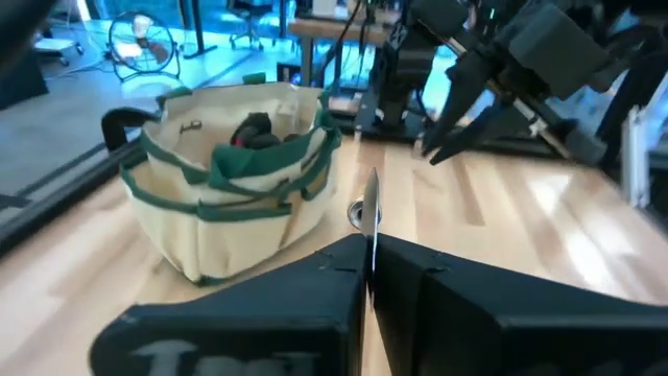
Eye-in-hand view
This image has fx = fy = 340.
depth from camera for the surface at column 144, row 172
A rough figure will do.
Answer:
277 mm
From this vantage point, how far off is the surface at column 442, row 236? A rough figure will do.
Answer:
398 mm
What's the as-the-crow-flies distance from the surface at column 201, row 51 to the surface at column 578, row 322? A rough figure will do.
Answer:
4841 mm
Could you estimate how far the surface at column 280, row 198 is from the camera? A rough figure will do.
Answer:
274 mm
